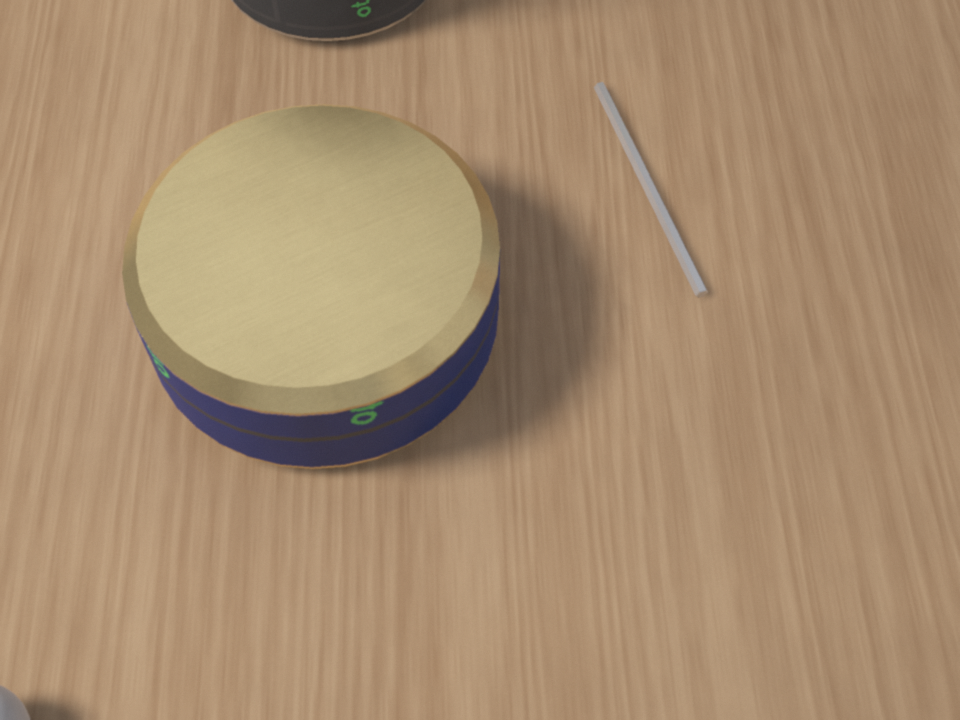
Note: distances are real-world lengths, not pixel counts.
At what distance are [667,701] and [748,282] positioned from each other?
109 millimetres

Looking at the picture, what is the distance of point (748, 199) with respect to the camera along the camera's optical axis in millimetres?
326

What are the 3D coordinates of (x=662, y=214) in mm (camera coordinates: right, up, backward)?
(47, 38, -319)

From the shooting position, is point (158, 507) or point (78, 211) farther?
point (78, 211)

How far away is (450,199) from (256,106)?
0.09 metres

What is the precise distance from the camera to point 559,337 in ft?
1.00

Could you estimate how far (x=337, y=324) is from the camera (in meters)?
0.27

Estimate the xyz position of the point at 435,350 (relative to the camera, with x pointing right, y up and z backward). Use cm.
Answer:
(-0.9, 0.2, -26.4)

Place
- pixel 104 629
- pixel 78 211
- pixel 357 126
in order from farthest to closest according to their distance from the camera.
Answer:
pixel 78 211, pixel 357 126, pixel 104 629

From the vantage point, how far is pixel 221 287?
0.27 meters

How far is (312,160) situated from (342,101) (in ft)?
0.20

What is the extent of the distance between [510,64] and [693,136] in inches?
2.20

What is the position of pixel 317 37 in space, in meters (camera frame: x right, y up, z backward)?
(-0.046, 0.090, -0.347)

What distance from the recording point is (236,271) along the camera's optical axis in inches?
10.69

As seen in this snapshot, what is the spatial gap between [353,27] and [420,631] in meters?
0.17

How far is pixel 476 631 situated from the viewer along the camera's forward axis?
26.7 centimetres

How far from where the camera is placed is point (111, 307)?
30.8 cm

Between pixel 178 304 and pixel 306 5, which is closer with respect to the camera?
pixel 178 304

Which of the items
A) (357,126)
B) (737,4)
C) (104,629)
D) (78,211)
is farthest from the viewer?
(737,4)

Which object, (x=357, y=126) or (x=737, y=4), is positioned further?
(x=737, y=4)

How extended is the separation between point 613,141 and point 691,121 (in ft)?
0.07

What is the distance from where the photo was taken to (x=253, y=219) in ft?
0.92

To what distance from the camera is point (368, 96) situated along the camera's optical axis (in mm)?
343
